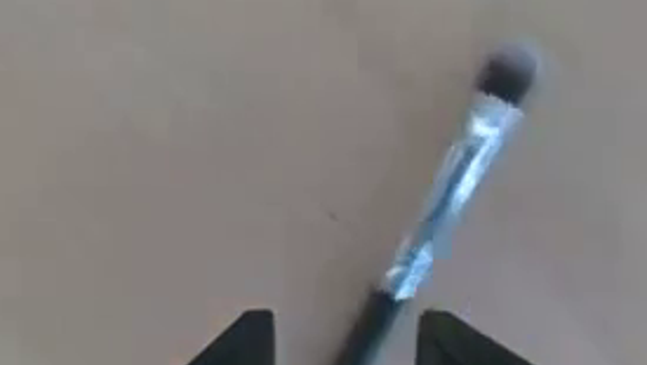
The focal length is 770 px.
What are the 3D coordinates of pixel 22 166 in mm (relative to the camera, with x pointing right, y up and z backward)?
(-61, 3, -153)

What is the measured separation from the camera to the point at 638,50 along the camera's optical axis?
0.150 metres

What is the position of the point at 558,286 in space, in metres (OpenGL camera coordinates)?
(0.047, -0.021, -0.156)

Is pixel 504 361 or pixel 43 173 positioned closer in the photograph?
pixel 504 361

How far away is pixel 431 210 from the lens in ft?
0.503

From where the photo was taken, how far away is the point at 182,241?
6.11 inches

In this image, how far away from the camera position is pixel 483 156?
15.1 centimetres

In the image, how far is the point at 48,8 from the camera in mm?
149

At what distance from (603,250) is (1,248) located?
12.3 centimetres

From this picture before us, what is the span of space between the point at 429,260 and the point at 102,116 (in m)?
0.072

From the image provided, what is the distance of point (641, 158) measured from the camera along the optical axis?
15.3cm

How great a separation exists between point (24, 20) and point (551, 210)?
0.111 metres

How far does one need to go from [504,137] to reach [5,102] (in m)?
0.099

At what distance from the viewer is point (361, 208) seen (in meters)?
0.154

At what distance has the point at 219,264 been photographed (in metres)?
0.156

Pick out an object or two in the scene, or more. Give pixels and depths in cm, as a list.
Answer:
- brush [436,243]: 15.5 cm

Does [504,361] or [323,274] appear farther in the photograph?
[323,274]
